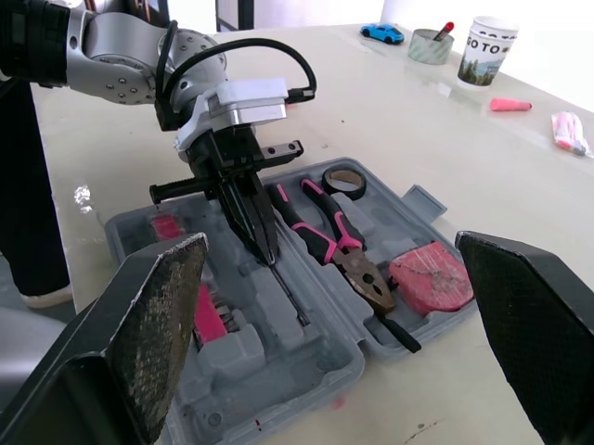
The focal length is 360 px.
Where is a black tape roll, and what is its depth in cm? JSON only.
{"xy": [347, 175], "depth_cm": 37.1}
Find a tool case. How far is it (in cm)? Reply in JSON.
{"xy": [275, 370], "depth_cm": 22.6}
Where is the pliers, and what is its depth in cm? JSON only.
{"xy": [345, 254], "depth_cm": 29.4}
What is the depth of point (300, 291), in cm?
26.2
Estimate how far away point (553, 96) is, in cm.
63.3
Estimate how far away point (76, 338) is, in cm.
5.6
